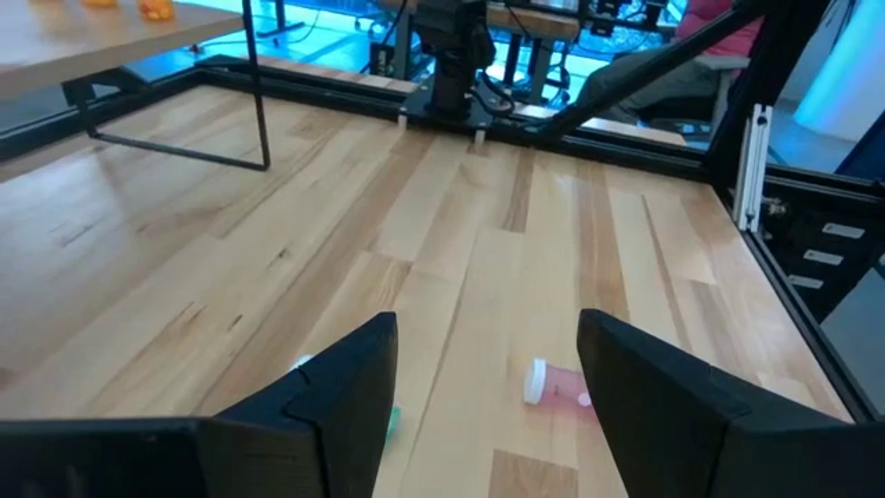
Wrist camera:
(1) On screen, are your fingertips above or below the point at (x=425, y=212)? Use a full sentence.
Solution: In the image, the fingertips are below the point at (x=425, y=212).
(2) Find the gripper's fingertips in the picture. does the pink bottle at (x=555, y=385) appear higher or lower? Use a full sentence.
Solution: In the picture, the pink bottle at (x=555, y=385) appears lower than the gripper's fingertips.
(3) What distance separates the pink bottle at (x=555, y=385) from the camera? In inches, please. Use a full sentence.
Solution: The depth of the pink bottle at (x=555, y=385) is 11.1 in.
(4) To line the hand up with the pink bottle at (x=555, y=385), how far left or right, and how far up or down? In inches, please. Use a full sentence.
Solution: In its own frame, the gripper should go toward the pink bottle at (x=555, y=385) by 2.3 in right and 4.7 in down.
